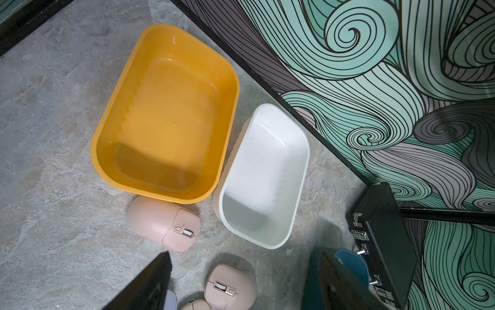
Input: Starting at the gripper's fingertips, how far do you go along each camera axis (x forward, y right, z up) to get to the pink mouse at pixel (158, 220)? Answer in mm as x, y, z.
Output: (154, -123, -33)
